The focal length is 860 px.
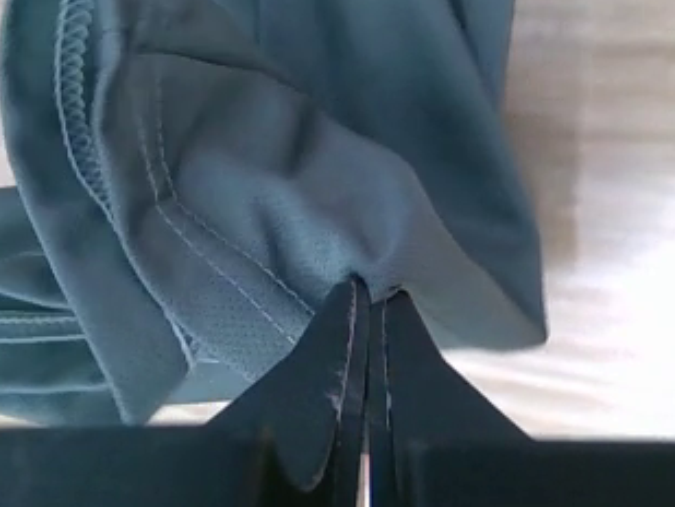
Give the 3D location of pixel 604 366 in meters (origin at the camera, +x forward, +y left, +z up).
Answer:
(0.257, -0.081, -0.034)

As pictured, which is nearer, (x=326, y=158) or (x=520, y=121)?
(x=326, y=158)

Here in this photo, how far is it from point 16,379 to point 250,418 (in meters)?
0.13

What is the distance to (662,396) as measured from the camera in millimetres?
252

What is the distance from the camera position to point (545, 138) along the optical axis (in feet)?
0.80

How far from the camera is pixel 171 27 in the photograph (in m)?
0.17

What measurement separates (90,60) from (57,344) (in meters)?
0.07

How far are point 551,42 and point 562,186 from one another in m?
0.04

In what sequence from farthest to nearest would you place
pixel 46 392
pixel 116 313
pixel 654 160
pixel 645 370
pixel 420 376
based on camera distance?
1. pixel 645 370
2. pixel 654 160
3. pixel 46 392
4. pixel 116 313
5. pixel 420 376

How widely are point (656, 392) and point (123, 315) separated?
0.16 m

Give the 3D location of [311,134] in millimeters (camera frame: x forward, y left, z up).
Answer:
(180, 5, 25)

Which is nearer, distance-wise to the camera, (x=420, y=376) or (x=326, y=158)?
(x=420, y=376)

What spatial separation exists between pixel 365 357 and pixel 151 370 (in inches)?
2.82

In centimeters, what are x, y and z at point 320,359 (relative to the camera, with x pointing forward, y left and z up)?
(10.6, 0.2, -1.3)

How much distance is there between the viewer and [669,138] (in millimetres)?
227

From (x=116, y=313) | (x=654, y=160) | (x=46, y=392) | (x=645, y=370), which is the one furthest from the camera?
(x=645, y=370)

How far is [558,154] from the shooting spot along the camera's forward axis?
242 mm

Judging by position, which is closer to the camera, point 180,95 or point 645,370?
point 180,95

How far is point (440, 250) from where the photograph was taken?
0.17m

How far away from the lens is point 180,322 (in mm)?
158

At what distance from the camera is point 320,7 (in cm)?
25.3

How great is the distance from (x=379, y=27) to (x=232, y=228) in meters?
0.11

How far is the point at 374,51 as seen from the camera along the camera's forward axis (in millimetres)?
249
